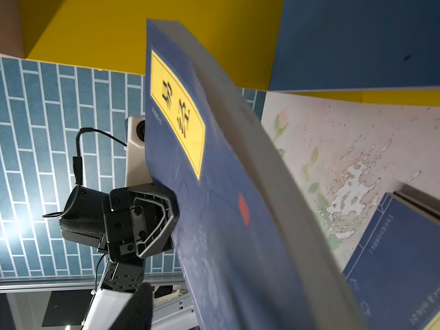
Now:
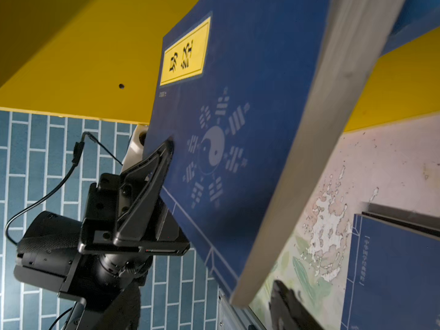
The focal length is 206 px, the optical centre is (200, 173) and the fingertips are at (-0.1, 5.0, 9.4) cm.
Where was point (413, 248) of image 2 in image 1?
[432, 238]
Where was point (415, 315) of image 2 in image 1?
[411, 287]
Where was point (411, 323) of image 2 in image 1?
[405, 291]
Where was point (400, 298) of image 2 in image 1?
[403, 272]
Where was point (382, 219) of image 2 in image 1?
[412, 204]
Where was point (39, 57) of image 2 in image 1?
[71, 0]
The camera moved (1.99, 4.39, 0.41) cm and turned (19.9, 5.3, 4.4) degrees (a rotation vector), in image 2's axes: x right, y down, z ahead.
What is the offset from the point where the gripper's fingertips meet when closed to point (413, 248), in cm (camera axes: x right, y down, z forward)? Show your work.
Match in image 1: (432, 238)
Lens distortion: small
Without the rotation = (432, 238) rotated by (-19.9, -5.3, -4.4) degrees = (433, 297)
Shift in y = 297 − 248 = 49 px
Pixels from centre = 297 − 173 = 124 px
Depth = (focal length × move down − pixels from centre × move ahead) ÷ shift = (206 × 4.39 − 124 × 0.41) ÷ 49 = (904.34 − 50.84) ÷ 49 = 853.5 ÷ 49 = 17.4 cm
Right of the camera ≈ 18.0 cm
Down from the camera ≈ 5.8 cm
Offset = (right, down, depth) − fingertips = (18.0, 5.8, 17.4) − (-0.1, 5.0, 9.4) = (18.1, 0.8, 8.0) cm
Between the fingers? no
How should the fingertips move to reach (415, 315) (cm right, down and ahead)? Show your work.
Match in image 1: (411, 287)
Lens distortion: small
Without the rotation = (411, 287) rotated by (-19.9, -5.3, -4.4) degrees = (438, 366)
Shift in y = 366 − 315 = 51 px
Pixels from centre = 366 − 173 = 193 px
Depth = (focal length × move down − pixels from centre × move ahead) ÷ shift = (206 × 4.39 − 193 × 0.41) ÷ 51 = (904.34 − 79.13) ÷ 51 = 825.21 ÷ 51 = 16.2 cm
Right of the camera ≈ 16.9 cm
Down from the camera ≈ 10.4 cm
Offset = (right, down, depth) − fingertips = (16.9, 10.4, 16.2) − (-0.1, 5.0, 9.4) = (17.0, 5.4, 6.8) cm
Between the fingers? no
